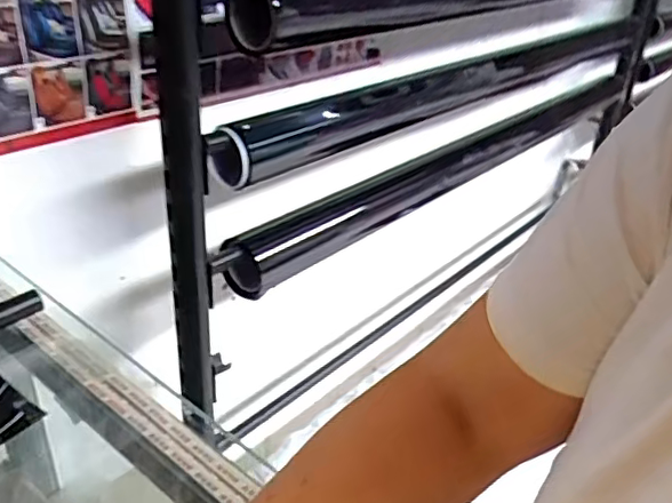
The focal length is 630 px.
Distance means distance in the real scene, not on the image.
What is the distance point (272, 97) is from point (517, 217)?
4.048 ft

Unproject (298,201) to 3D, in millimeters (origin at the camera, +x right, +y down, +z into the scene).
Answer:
(-68, -91, 1164)

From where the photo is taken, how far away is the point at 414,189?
3.801 ft

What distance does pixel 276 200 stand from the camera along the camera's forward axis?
1.107 m

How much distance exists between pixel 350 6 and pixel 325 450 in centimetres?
67.1

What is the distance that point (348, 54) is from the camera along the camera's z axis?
3.566 feet

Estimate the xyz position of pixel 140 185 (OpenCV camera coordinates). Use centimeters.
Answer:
(-28.3, -9.5, 91.5)

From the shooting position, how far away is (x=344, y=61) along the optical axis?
1.100 meters

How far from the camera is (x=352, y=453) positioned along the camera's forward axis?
0.343 m

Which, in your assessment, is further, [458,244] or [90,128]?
[458,244]

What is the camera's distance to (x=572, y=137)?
2.114 metres

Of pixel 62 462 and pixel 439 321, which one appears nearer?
pixel 62 462

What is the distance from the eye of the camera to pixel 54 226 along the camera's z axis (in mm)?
847

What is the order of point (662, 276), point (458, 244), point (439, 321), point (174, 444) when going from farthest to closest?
1. point (458, 244)
2. point (439, 321)
3. point (174, 444)
4. point (662, 276)

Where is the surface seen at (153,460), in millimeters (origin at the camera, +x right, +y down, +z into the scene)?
(-151, 173, 527)

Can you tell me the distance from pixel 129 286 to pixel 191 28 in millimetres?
419

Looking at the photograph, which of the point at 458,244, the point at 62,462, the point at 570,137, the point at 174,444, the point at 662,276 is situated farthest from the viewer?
the point at 570,137

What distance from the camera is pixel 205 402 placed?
36.74 inches

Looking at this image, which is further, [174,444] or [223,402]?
[223,402]

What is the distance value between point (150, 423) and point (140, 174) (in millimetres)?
461

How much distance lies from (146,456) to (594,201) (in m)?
0.416

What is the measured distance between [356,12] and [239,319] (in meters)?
0.599

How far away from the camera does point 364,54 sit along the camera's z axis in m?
1.120
